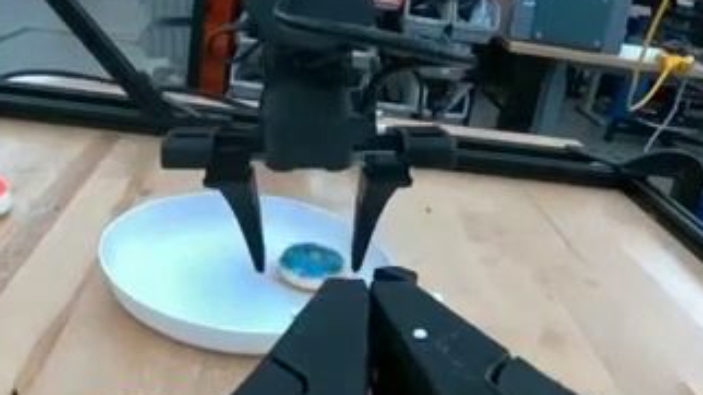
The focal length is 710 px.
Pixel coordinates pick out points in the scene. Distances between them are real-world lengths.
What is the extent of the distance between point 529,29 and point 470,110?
0.988 ft

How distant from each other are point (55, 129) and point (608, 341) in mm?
541

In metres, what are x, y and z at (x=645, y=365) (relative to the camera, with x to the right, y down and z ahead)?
(0.183, 0.105, 0.460)

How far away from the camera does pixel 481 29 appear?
2125mm

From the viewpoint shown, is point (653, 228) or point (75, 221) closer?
point (75, 221)

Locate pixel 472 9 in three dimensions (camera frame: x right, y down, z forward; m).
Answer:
(0.365, -0.575, 2.168)

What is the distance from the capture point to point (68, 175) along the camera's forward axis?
59.7 centimetres

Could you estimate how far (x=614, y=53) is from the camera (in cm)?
219.5

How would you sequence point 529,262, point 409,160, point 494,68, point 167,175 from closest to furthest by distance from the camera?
point 409,160
point 529,262
point 167,175
point 494,68

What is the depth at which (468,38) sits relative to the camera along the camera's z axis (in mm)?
2109

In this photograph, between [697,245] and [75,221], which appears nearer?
[75,221]

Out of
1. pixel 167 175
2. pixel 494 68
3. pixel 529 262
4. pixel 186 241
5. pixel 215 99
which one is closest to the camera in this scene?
pixel 186 241

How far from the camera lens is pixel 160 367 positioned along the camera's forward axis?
38.0 centimetres

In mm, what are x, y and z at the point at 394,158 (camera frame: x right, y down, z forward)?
(26, -25, 448)

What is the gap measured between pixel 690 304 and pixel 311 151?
341mm

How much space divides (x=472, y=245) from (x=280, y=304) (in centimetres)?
20.5

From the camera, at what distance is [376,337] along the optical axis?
8.9 centimetres

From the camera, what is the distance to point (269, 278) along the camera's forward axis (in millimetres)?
478

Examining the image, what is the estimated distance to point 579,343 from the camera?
18.60 inches

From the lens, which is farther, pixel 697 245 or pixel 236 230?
pixel 697 245

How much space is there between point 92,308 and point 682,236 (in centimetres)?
53.1

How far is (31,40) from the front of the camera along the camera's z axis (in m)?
3.443

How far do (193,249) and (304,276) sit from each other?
0.269 ft
